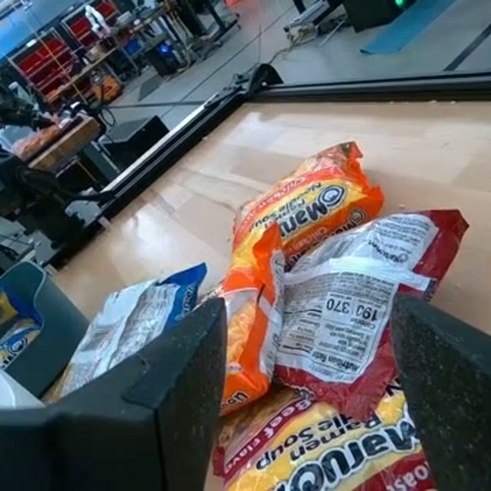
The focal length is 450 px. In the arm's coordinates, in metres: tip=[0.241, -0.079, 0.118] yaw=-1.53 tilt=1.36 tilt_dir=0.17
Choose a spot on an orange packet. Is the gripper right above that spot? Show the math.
Orange packet: pixel (323, 199)
Spot straight below the gripper: (417, 458)
Error right in the picture ≈ -0.016 m
Error up in the picture ≈ 0.207 m
Picture right, in the arm's axes = (cos(yaw), sin(yaw)) = (cos(-1.53), sin(-1.53)) = (0.041, -0.999)
Picture up, in the arm's axes = (-sin(yaw), cos(yaw)) = (0.999, 0.041)
Move = error right × picture right + error up × picture up = -0.016 × (0.041, -0.999) + 0.207 × (0.999, 0.041) = (0.206, 0.024) m
Goal = tip + move = (0.241, -0.079) + (0.206, 0.024) = (0.447, -0.055) m
Distance to move = √(0.206² + 0.024²) = 0.207 m
Lined up (within 0.02 m)? 0.207 ≥ 0.02, so no
